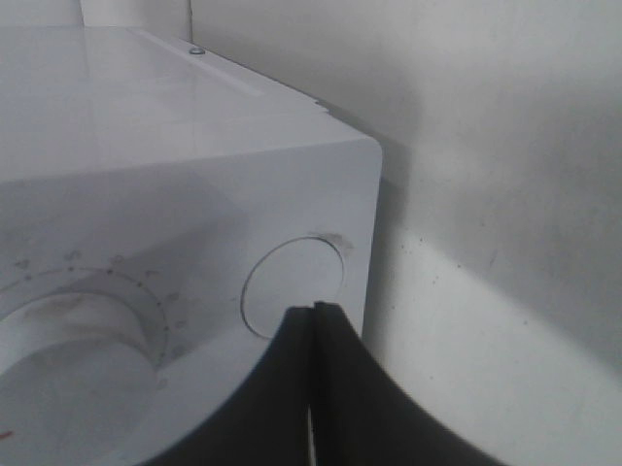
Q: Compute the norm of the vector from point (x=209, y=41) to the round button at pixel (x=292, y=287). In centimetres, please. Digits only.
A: 22.9
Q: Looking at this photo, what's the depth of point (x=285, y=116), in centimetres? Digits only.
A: 15.4
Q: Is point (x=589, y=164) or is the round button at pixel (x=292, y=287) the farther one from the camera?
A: round button at pixel (x=292, y=287)
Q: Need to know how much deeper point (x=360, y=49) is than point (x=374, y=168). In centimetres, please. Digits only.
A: 3.1
